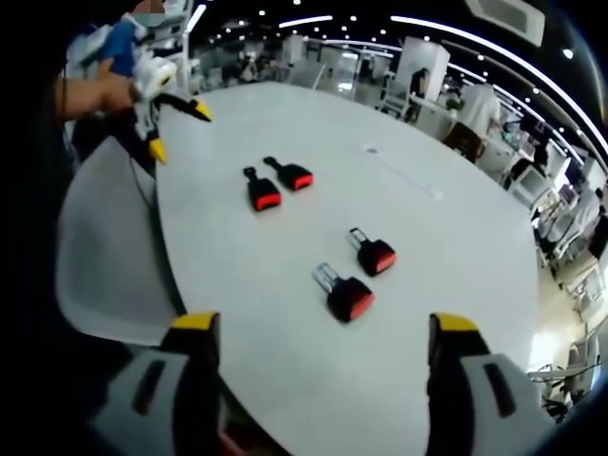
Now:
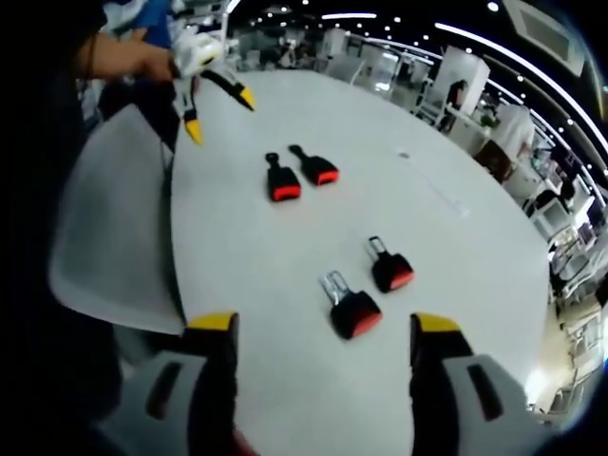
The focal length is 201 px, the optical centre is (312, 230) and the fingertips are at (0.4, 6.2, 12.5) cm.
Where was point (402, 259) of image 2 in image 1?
[383, 244]
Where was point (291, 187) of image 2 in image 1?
[271, 196]
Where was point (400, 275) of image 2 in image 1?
[384, 258]
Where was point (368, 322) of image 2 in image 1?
[362, 304]
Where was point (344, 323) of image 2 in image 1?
[340, 308]
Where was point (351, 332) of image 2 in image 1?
[348, 316]
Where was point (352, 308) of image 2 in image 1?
[346, 293]
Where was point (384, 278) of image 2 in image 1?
[370, 263]
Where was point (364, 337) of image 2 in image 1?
[361, 319]
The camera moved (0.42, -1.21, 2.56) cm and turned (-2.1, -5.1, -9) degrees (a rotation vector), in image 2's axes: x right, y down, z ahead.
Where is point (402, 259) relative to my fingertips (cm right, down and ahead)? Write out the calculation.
Match in image 1: (383, 244)
Lens distortion: small
With the camera's turn undone = (383, 244) rotated by (2.1, 5.1, 9) degrees = (401, 250)
Disparity in y = 250 - 259 = -9 px, too small to triangulate
Depth ≈ 26.1 cm
Right of the camera ≈ 12.6 cm
Down from the camera ≈ 4.2 cm
Offset = (right, down, depth) - fingertips = (12.6, 4.2, 26.1) - (0.4, 6.2, 12.5) = (12.2, -2.0, 13.6) cm
Would the fingertips close on that exact spot? no
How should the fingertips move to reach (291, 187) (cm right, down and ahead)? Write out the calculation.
Match in image 1: (271, 196)
Lens distortion: small
With the camera's turn undone = (271, 196) rotated by (2.1, 5.1, 9) degrees = (295, 184)
Disparity in x = 295 - 291 = 4 px, too small to triangulate
Depth ≈ 32.3 cm
Right of the camera ≈ -3.5 cm
Down from the camera ≈ -7.0 cm
Offset = (right, down, depth) - fingertips = (-3.5, -7.0, 32.3) - (0.4, 6.2, 12.5) = (-3.9, -13.2, 19.8) cm
Would the fingertips close on that exact spot? no
